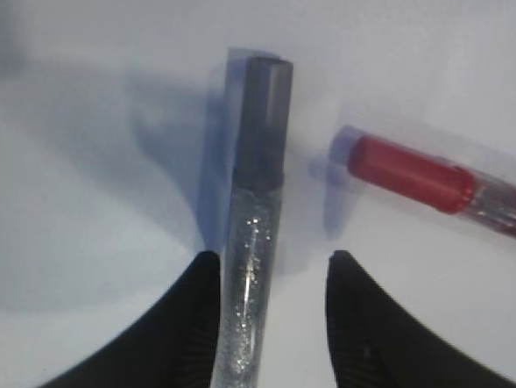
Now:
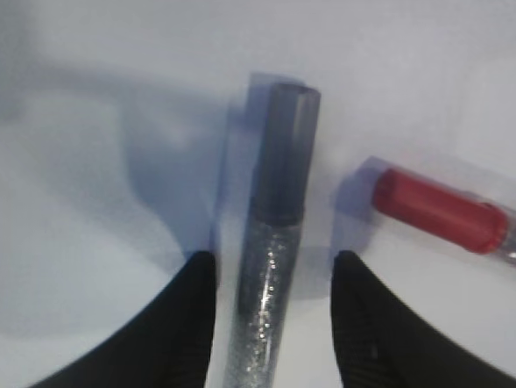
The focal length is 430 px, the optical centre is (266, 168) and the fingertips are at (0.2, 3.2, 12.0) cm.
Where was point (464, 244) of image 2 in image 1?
[435, 205]
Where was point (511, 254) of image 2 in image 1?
[479, 212]
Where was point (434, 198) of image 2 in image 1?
[405, 162]
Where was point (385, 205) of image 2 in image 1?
[359, 170]
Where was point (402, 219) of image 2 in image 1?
[377, 182]
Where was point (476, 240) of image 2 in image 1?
[445, 201]
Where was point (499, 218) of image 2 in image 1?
[467, 178]
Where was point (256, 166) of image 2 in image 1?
[237, 137]
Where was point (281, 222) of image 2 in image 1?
[261, 187]
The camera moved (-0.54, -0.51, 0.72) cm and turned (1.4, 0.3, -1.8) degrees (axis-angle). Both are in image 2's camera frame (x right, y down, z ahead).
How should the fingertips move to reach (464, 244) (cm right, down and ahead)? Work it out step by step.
Match in image 1: (435, 205)
Lens distortion: small
Corrected for the turn = (435, 205) rotated by (-1.4, -0.3, 1.8) degrees = (431, 221)
Shift in x = 431 − 464 = -33 px
Pixels from centre = 431 − 266 = 165 px
Depth = (focal length × move right − pixels from centre × move ahead) / shift = (430 × (-0.54) − 165 × 0.72) / (-33) = (-232.2 − 118.8) / (-33) = -351 / (-33) = 10.6 cm
Right of the camera = (x − centre x) × depth / focal length = (464 − 266) × 10.6 / 430 = 4.9 cm
Down from the camera = (y − centre y) × depth / focal length = (244 − 168) × 10.6 / 430 = 1.9 cm
From the fingertips = (right, down, depth) − fingertips = (4.9, 1.9, 10.6) − (0.2, 3.2, 12.0) = (4.7, -1.3, -1.4) cm
If I closed now, would that point be between the fingertips? maybe
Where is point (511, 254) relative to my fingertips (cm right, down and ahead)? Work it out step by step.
Match in image 1: (479, 212)
Lens distortion: small
Corrected for the turn = (479, 212) rotated by (-1.4, -0.3, 1.8) degrees = (475, 229)
Shift in x = 475 − 511 = -36 px
Pixels from centre = 475 − 266 = 209 px
Depth = (focal length × move right − pixels from centre × move ahead) / shift = (430 × (-0.54) − 209 × 0.72) / (-36) = (-232.2 − 150.48) / (-36) = -382.68 / (-36) = 10.6 cm
Right of the camera = (x − centre x) × depth / focal length = (511 − 266) × 10.6 / 430 = 6.0 cm
Down from the camera = (y − centre y) × depth / focal length = (254 − 168) × 10.6 / 430 = 2.1 cm
From the fingertips = (right, down, depth) − fingertips = (6.0, 2.1, 10.6) − (0.2, 3.2, 12.0) = (5.8, -1.1, -1.4) cm
If I closed now, would that point be between the fingertips? no
